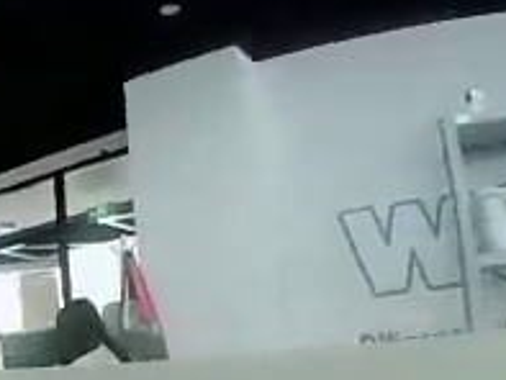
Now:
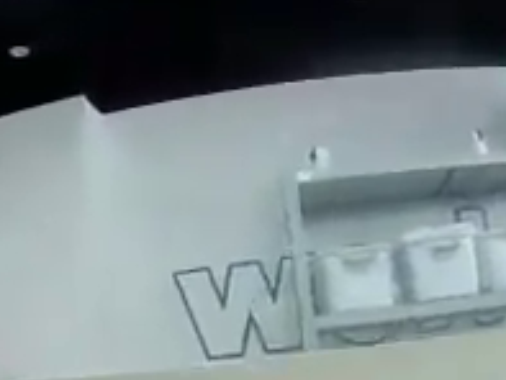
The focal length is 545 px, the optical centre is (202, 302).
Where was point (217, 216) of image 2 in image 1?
[377, 158]
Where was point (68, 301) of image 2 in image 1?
[238, 245]
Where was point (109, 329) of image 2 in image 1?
[279, 271]
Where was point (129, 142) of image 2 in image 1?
[285, 88]
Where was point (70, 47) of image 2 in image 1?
[218, 3]
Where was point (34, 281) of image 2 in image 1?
[204, 226]
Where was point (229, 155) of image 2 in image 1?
[385, 97]
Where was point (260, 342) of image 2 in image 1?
[424, 279]
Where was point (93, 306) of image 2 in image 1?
[263, 249]
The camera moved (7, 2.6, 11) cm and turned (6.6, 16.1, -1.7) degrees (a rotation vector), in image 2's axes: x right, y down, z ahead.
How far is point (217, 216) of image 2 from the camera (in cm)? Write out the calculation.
In image 1: (377, 158)
Lens distortion: too large to triangulate
Depth by eye ≈ 275.5 cm
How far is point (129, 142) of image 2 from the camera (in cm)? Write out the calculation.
In image 1: (285, 88)
Lens distortion: too large to triangulate
Depth by eye ≈ 289.2 cm
